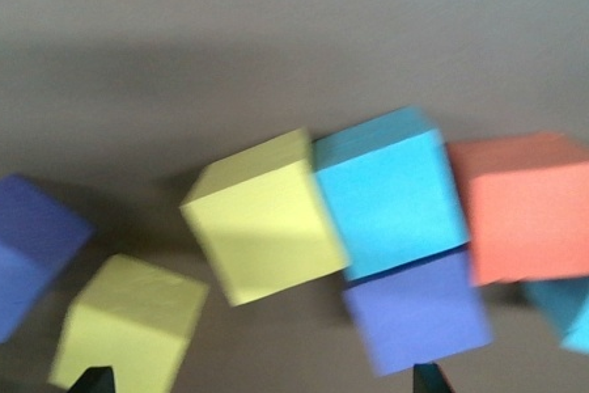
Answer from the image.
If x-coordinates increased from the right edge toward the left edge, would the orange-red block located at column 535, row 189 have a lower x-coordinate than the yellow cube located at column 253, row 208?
yes
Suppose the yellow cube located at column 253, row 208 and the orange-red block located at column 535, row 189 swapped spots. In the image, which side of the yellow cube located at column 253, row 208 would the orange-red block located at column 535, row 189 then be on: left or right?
left
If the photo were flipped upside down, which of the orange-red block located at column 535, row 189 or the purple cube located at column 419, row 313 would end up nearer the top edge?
the purple cube
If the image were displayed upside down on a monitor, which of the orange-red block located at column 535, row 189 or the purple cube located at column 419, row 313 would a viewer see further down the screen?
the orange-red block
